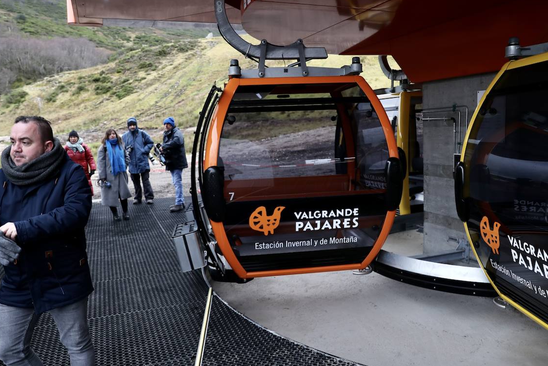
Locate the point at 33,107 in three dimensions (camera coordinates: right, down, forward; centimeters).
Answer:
(-2563, -806, 4436)

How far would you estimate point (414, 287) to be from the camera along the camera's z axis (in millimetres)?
4049

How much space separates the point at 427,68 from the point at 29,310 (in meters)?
4.12

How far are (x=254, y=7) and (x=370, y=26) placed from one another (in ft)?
3.99

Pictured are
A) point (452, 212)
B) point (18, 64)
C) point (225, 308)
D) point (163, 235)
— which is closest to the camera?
point (225, 308)

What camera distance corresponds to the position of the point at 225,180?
3424 mm

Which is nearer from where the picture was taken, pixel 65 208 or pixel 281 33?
pixel 65 208

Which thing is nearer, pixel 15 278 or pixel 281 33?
pixel 15 278

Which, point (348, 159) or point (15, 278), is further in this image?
point (348, 159)

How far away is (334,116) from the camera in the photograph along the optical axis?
362cm

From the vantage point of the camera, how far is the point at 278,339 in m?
2.95

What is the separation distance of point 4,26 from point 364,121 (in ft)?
209

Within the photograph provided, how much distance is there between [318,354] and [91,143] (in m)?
27.1

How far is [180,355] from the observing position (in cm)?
279

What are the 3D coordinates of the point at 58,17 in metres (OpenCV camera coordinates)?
(-34.49, -26.43, 65.92)

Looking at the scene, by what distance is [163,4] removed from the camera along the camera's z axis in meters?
5.28

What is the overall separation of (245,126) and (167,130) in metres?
4.01

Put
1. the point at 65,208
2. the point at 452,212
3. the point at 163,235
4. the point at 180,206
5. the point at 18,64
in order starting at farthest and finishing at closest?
the point at 18,64 > the point at 180,206 > the point at 163,235 > the point at 452,212 > the point at 65,208

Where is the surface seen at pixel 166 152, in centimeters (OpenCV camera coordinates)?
(-184, -53, 706)

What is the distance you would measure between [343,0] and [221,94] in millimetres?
1245

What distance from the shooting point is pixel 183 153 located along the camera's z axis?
23.6 feet

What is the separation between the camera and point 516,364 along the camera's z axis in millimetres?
2708

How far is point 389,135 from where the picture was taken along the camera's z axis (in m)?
3.19
